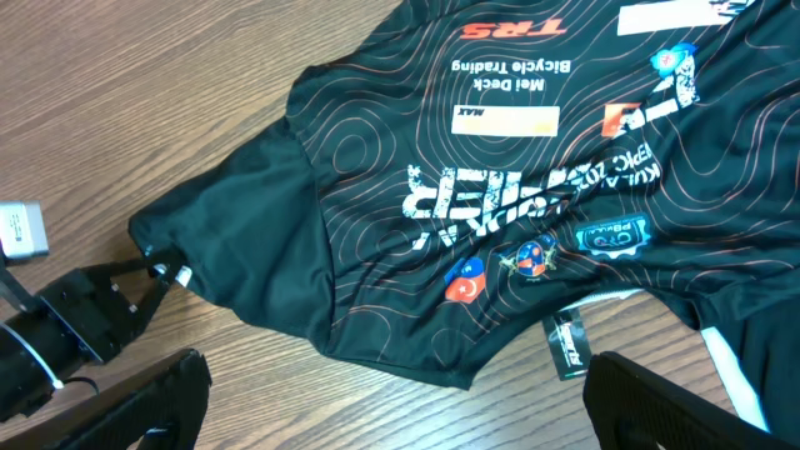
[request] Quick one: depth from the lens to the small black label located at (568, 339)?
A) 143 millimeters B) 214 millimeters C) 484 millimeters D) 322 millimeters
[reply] D
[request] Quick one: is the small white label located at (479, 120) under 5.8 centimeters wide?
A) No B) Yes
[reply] B
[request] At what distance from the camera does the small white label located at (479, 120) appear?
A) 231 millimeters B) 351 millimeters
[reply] B
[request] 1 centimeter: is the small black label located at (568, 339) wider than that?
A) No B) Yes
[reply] B
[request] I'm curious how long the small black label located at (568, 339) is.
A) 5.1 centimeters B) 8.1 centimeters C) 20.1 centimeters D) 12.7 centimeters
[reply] A
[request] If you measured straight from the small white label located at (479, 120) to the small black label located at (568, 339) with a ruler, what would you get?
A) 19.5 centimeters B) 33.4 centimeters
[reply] A
